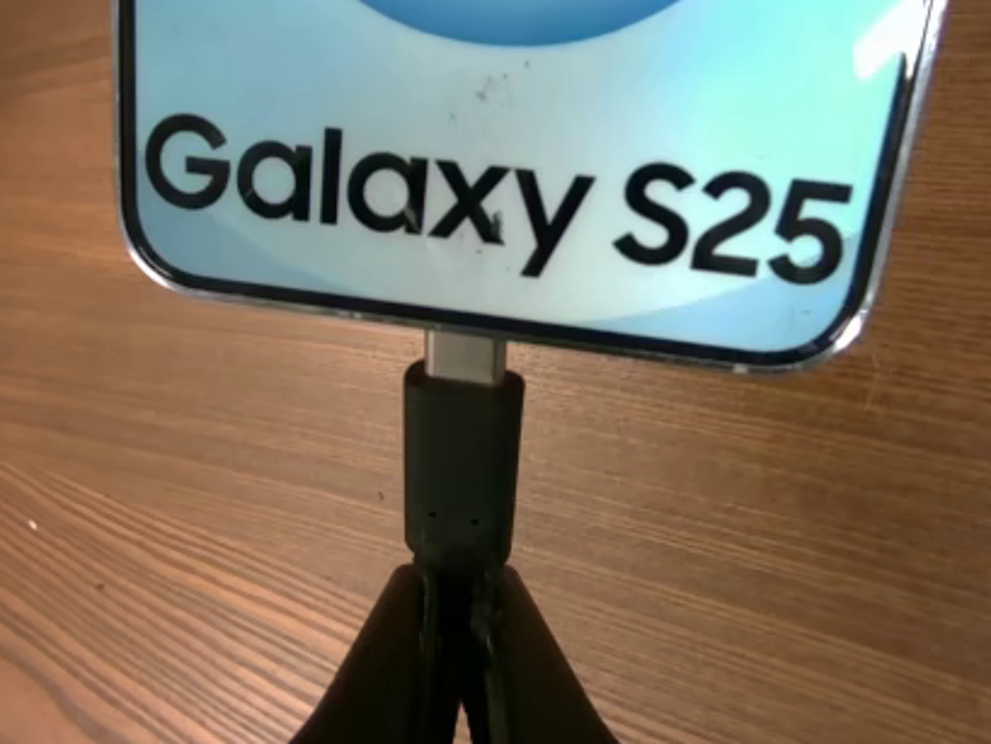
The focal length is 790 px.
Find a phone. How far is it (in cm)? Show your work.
Position in the image: (522, 100)
Endpoints: (119, 124), (914, 124)
Size in the image = 914 - 119 = 795 px
Real size: about 7.1 cm
Distance from the camera = focal length * real size / size in the image = 790 * 7.1 / 795 = 7.1 cm
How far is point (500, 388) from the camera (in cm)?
8.4
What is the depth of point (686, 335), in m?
0.07
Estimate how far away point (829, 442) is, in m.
0.26
